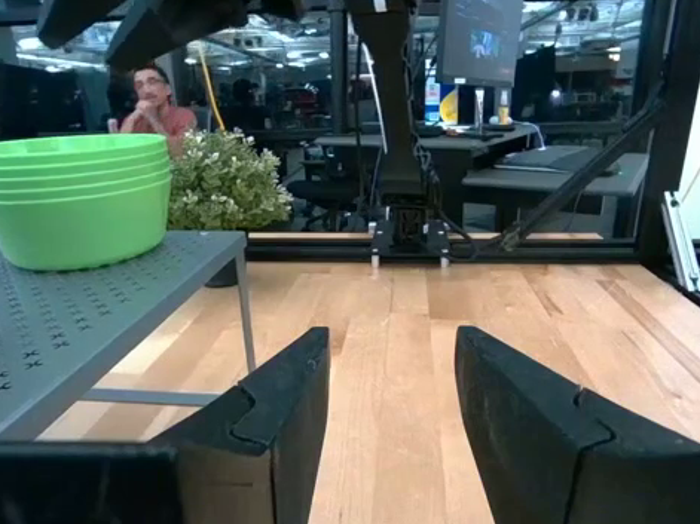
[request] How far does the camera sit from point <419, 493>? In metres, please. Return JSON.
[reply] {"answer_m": 0.312}
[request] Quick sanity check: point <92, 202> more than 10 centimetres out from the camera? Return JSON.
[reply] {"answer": true}
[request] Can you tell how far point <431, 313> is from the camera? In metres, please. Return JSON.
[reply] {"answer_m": 0.586}
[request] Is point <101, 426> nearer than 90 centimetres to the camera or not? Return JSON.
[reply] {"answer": true}
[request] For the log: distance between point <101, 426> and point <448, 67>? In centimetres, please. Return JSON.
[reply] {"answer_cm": 102.7}
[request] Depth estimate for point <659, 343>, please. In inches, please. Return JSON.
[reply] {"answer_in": 19.6}
